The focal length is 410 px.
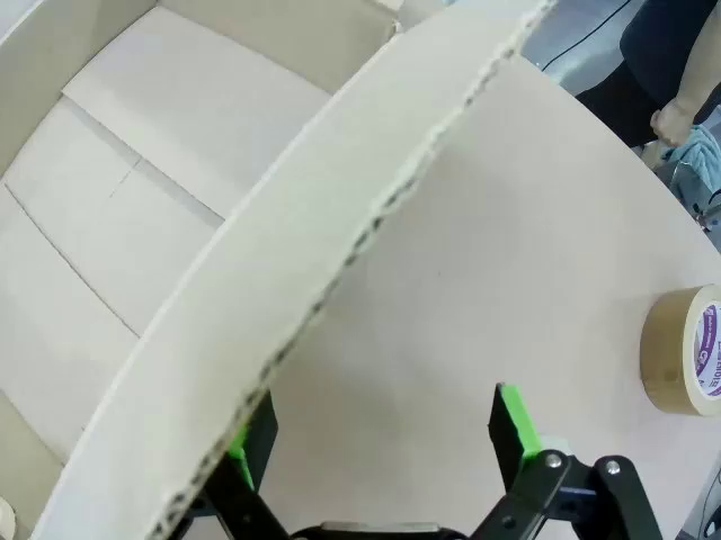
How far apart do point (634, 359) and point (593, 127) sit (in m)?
0.21

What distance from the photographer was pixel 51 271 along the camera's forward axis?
237 millimetres

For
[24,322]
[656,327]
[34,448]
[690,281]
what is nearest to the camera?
[34,448]

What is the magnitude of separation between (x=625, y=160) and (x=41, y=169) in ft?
1.68

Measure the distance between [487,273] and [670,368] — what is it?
0.558 ft

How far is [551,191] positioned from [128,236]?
1.038 ft

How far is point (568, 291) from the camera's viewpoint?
27.5cm

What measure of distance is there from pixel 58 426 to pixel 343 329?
226 millimetres

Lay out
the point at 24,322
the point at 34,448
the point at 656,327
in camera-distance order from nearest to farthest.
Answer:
the point at 34,448 < the point at 24,322 < the point at 656,327

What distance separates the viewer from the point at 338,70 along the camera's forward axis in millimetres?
248

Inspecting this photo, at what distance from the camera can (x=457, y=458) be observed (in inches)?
9.74

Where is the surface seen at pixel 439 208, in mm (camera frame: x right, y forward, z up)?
(55, 274, 50)

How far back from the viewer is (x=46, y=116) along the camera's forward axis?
0.835ft

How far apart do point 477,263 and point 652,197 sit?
20.7 centimetres

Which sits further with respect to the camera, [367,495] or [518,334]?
[518,334]

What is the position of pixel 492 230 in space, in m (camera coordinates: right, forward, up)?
(0.094, 0.276, 0.036)

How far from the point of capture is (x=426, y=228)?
0.27 meters

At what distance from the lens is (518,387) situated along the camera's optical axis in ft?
0.85

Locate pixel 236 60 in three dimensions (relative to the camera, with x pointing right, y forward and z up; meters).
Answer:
(-0.099, 0.277, 0.176)

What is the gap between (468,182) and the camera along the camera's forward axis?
0.918ft

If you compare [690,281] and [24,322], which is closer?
[24,322]

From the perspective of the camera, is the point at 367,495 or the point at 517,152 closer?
the point at 367,495

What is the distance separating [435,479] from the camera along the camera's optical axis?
24.4 cm
